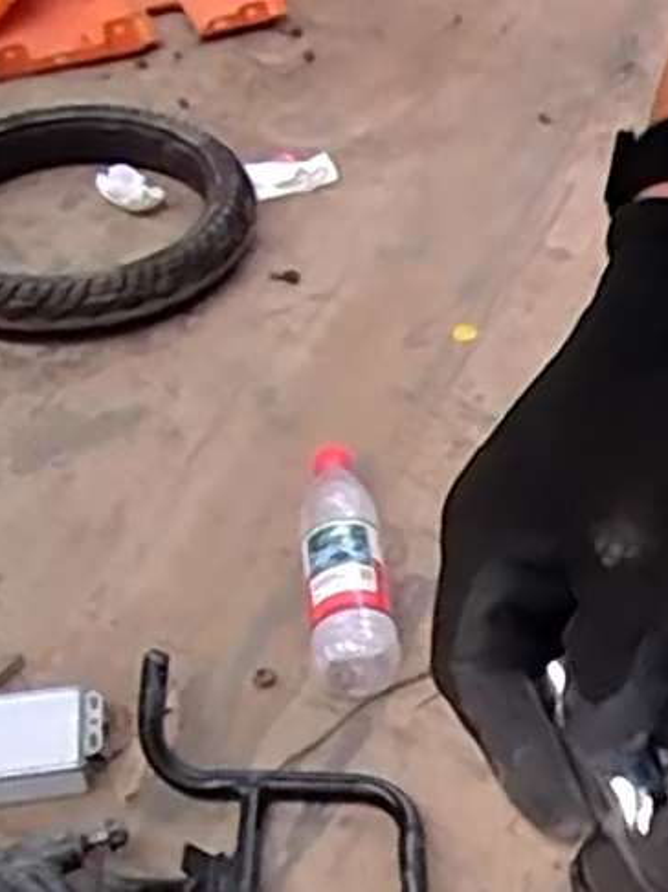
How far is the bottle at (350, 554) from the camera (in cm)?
93.7
